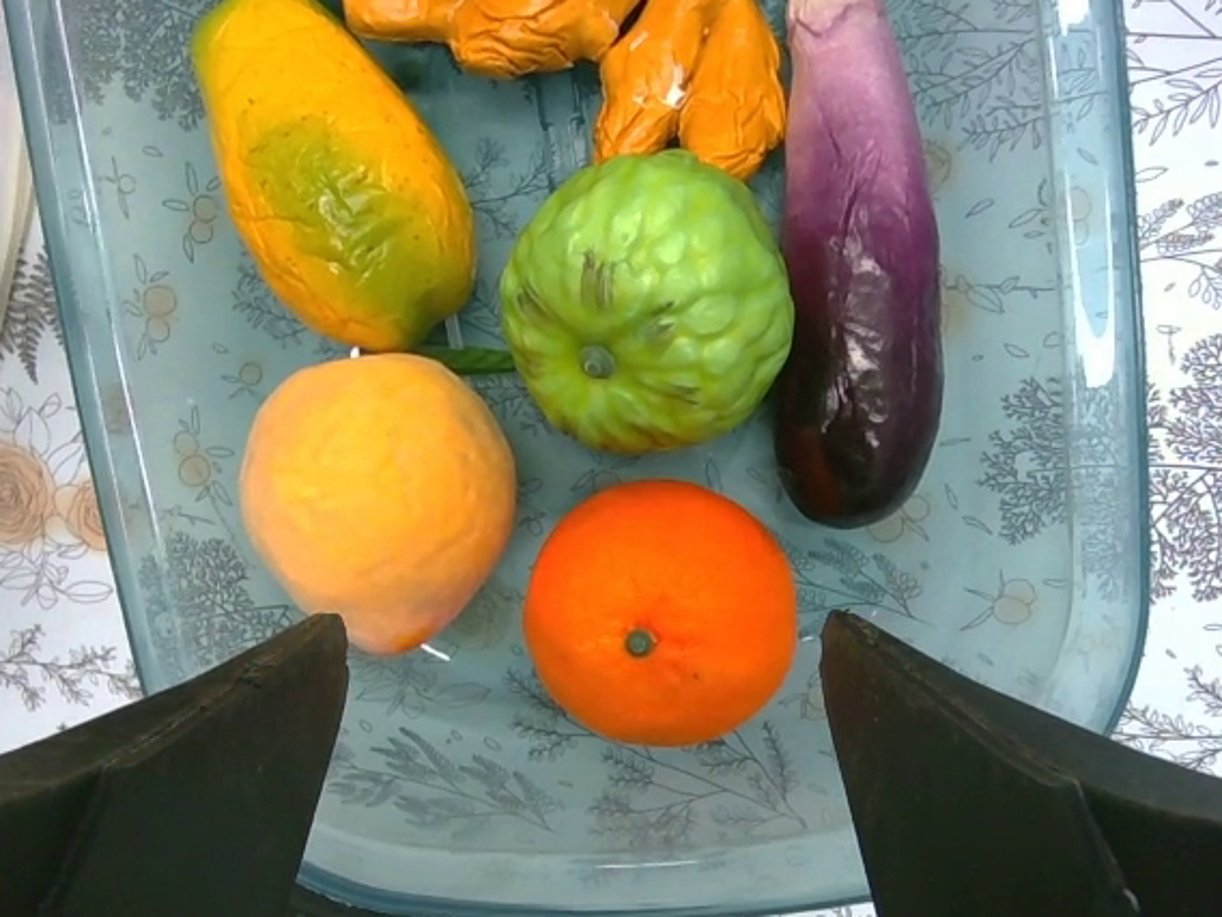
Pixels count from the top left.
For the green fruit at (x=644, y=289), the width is 6.9cm.
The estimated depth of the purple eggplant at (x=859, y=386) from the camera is 21.6cm.
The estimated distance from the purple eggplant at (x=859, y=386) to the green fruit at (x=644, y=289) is 6.6cm.
